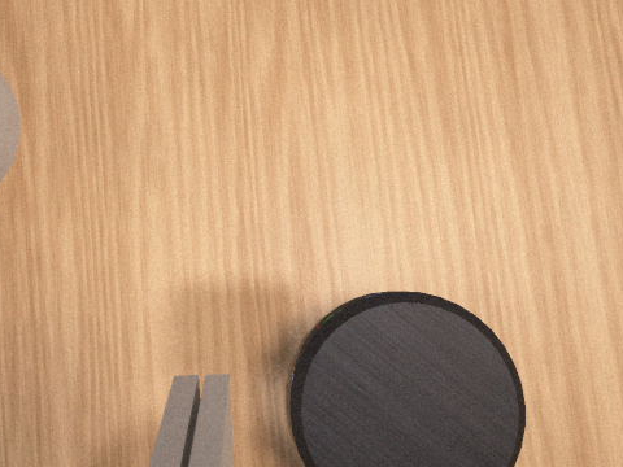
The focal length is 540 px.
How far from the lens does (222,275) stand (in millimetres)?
235

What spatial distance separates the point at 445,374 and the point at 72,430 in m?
0.156

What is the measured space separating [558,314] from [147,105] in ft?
0.660

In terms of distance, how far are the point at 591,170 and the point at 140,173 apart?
19.7cm

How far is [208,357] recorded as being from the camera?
0.231m

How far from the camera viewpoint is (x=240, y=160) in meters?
0.241

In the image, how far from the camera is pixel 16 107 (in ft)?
0.782

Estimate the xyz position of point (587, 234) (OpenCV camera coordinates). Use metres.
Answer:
(0.118, 0.000, 0.241)

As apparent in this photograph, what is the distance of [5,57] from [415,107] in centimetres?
19.0

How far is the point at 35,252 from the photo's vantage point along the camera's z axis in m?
0.233

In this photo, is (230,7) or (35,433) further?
(230,7)

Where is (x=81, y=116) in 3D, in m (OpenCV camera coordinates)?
(-0.105, -0.053, 0.241)

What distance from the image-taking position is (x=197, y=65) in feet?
0.803

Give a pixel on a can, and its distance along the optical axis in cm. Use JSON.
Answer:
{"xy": [405, 388], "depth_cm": 19.7}

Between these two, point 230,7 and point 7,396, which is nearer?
point 7,396

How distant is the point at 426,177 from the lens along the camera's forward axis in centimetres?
24.2

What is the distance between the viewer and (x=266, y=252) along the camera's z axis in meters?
0.236
